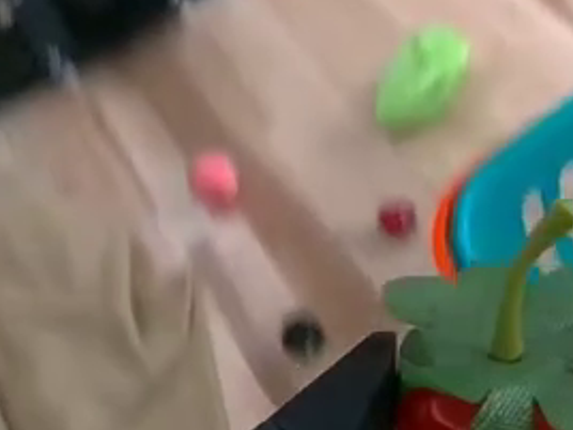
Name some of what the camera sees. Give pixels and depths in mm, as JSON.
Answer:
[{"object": "red toy strawberry", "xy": [501, 418], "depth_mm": 81}]

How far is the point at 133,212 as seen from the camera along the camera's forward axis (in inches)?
20.33

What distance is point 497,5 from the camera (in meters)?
0.509

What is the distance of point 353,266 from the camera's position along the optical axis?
433mm

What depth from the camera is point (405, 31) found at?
52.6 centimetres

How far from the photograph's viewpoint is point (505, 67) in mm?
476

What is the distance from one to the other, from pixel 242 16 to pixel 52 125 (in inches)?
6.68

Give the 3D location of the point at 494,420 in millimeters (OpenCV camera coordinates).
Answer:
(25, 25, 80)

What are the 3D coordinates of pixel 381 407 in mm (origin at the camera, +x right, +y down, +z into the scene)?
(12, 23, 83)

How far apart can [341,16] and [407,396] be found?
1.635 feet

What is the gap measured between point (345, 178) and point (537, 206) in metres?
0.149

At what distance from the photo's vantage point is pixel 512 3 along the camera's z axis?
0.505 m

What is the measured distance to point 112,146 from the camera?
558 mm

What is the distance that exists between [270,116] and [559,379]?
0.451 metres

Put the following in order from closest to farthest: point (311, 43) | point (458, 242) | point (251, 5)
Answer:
point (458, 242) → point (311, 43) → point (251, 5)

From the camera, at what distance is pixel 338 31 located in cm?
54.8

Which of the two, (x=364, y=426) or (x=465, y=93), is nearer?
(x=364, y=426)

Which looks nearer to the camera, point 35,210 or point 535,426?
point 535,426
